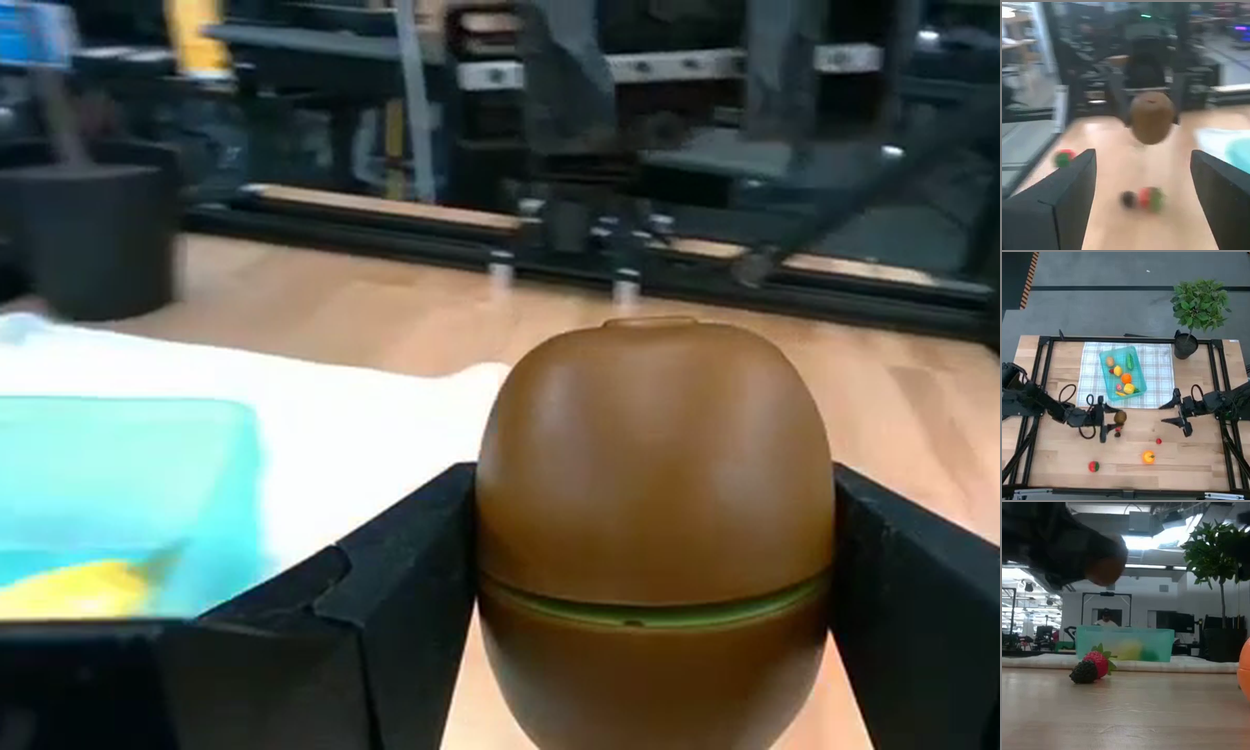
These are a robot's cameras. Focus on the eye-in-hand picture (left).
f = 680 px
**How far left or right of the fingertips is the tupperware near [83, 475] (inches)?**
left by 8.2 in

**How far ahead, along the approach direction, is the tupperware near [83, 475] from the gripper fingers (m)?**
roughly 0.135 m

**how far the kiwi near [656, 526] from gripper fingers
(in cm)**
roughly 3.3 cm

